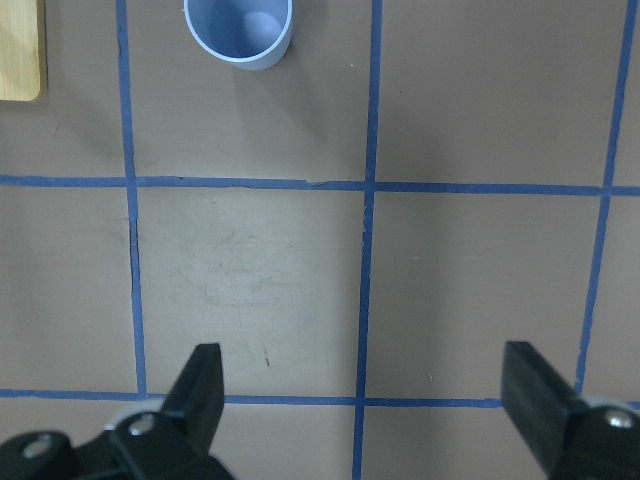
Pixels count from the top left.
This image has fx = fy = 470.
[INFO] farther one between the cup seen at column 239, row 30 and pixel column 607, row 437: the cup seen at column 239, row 30
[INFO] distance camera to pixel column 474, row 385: 20.1 inches
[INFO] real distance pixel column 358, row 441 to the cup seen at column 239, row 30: 17.6 inches
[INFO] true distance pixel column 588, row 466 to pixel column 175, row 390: 3.5 inches
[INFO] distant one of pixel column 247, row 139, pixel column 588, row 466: pixel column 247, row 139
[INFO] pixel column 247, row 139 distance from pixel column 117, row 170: 5.2 inches
